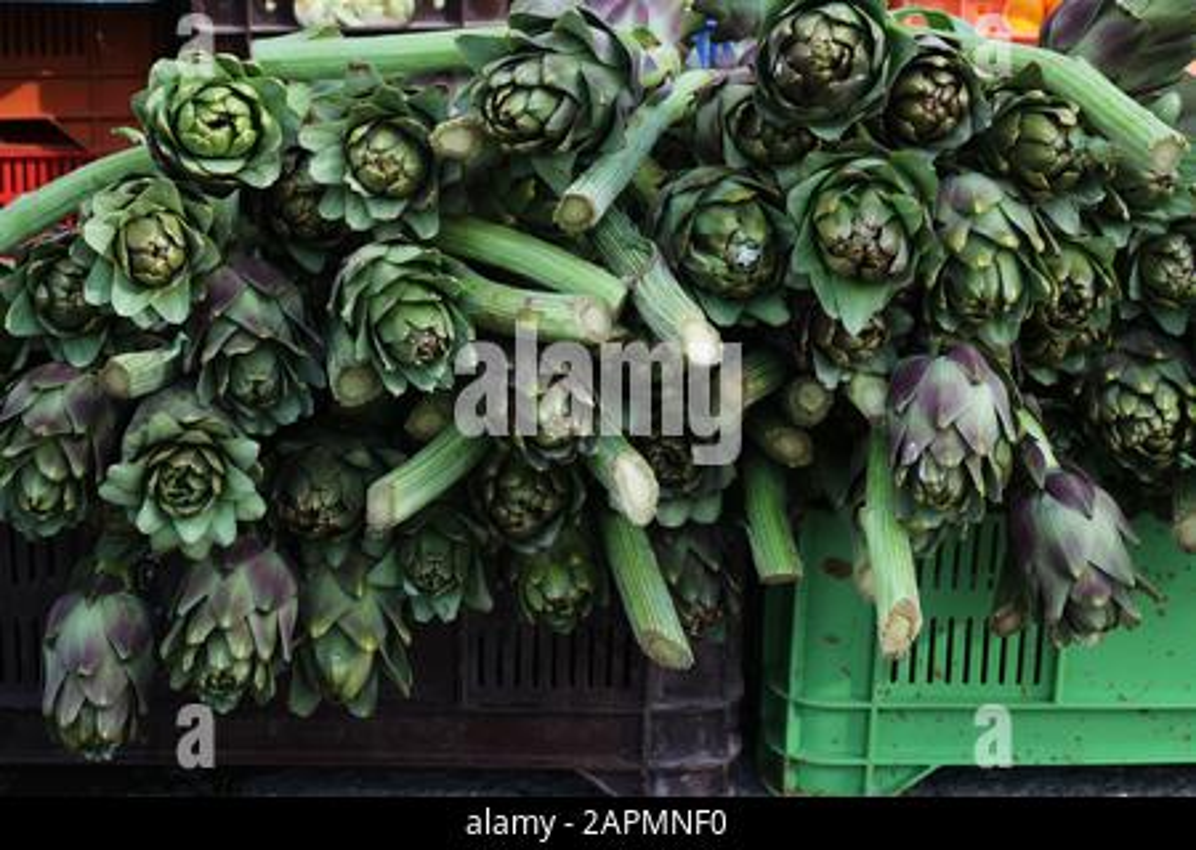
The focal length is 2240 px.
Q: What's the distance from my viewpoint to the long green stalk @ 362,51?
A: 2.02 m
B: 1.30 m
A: B
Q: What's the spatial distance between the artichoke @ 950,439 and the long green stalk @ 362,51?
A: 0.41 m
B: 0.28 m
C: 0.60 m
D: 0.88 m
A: A
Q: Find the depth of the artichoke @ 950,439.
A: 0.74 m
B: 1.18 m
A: B
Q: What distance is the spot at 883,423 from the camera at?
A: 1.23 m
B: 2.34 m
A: A
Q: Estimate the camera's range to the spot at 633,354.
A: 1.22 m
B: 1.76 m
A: A
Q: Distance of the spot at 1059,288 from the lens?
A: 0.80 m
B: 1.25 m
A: B
